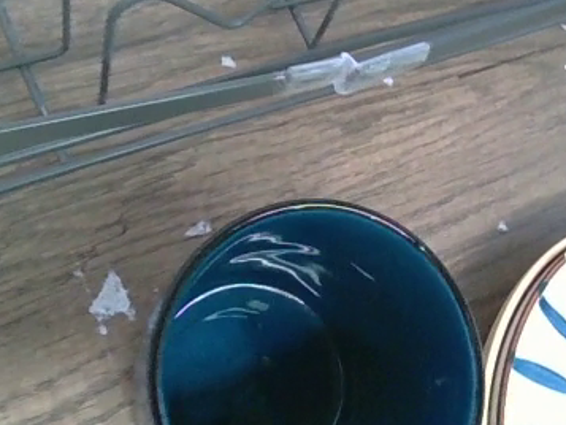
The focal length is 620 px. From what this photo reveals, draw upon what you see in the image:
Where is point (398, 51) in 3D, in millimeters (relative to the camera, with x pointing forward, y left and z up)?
(156, -29, 40)

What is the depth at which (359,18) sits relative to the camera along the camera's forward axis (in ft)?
0.97

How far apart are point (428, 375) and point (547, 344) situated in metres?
0.09

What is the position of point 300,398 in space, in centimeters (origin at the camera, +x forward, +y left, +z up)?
(22.8, -0.6, -6.9)

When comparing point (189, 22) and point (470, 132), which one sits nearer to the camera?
point (189, 22)

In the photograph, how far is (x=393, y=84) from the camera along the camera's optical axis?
29.1 centimetres

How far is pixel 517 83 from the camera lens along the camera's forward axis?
316 mm

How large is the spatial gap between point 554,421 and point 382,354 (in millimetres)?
87

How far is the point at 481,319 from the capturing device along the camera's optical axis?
0.27 m

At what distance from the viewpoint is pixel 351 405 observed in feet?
0.73

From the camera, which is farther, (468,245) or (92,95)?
(468,245)

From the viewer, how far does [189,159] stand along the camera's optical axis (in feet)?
0.82

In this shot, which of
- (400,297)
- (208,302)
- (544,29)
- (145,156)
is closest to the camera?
(400,297)

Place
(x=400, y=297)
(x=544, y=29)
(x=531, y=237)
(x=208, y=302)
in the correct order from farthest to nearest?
(x=544, y=29) → (x=531, y=237) → (x=208, y=302) → (x=400, y=297)

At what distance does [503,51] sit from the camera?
0.32 metres

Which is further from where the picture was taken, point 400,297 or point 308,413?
point 308,413

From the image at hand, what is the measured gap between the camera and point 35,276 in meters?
0.22

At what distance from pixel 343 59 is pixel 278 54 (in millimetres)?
128

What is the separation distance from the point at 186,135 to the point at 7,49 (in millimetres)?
75

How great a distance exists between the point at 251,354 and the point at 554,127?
19.6 cm

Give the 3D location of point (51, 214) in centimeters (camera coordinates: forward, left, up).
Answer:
(22.6, 8.4, -0.1)

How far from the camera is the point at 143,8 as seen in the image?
262 millimetres

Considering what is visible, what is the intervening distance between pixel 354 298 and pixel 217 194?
0.244ft
